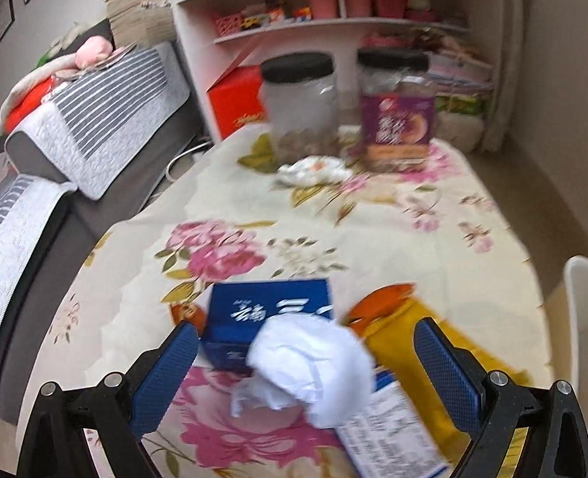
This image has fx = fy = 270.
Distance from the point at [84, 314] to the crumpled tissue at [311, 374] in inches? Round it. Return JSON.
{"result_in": 13}
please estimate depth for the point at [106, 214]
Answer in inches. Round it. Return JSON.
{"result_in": 26}
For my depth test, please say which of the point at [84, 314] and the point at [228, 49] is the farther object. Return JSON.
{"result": "point at [228, 49]"}
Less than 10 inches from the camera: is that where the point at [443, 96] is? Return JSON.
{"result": false}
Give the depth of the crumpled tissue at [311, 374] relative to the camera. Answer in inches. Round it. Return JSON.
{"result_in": 5}
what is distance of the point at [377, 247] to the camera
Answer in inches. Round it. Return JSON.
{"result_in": 11}
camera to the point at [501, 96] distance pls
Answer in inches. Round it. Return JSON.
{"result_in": 23}
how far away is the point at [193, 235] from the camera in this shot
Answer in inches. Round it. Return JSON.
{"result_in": 13}
